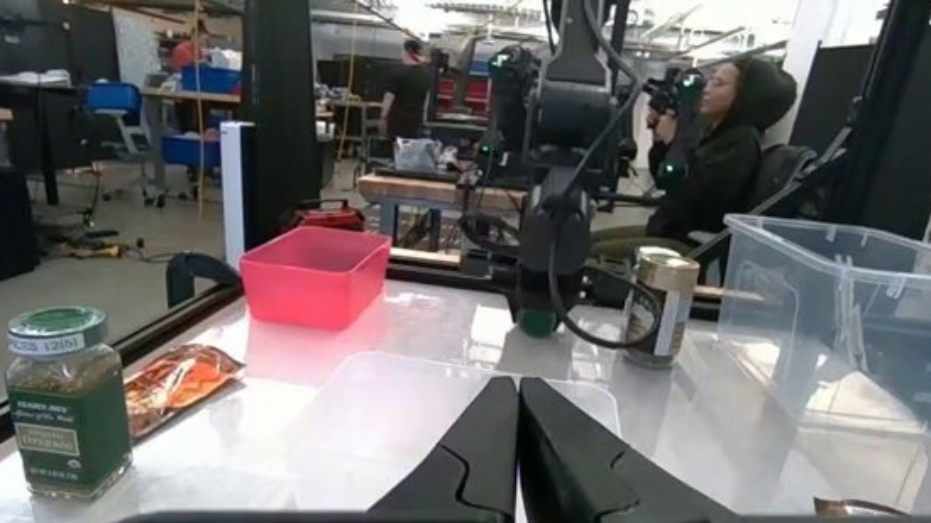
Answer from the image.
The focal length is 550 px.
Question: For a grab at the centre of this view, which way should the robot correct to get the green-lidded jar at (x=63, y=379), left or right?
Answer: left

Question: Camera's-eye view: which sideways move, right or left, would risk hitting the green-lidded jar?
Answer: left

